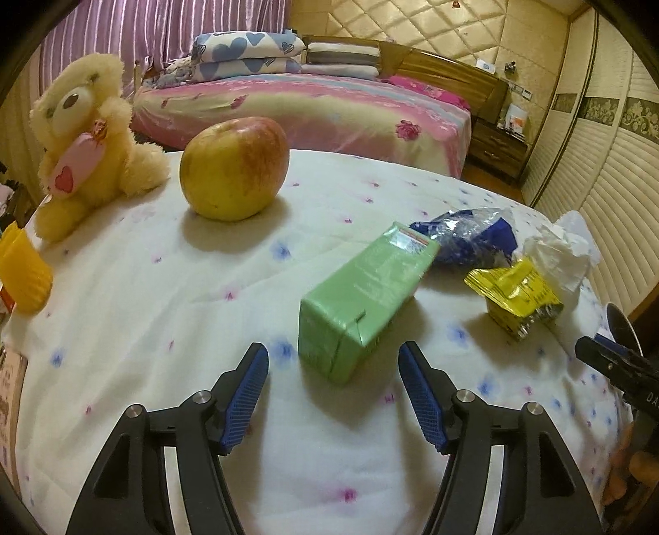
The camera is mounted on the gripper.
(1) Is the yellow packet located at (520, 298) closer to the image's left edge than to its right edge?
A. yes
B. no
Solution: B
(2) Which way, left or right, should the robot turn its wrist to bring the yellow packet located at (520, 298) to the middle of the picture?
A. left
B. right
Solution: B
